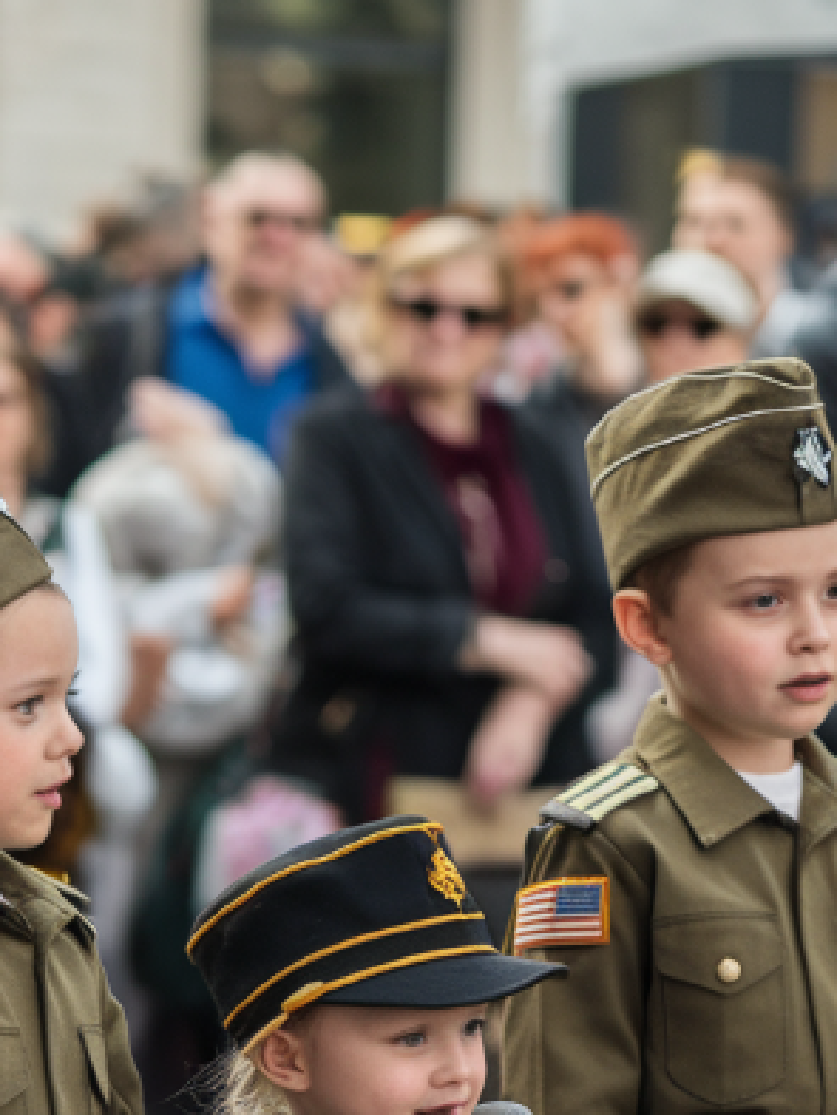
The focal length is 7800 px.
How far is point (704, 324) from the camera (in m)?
17.656
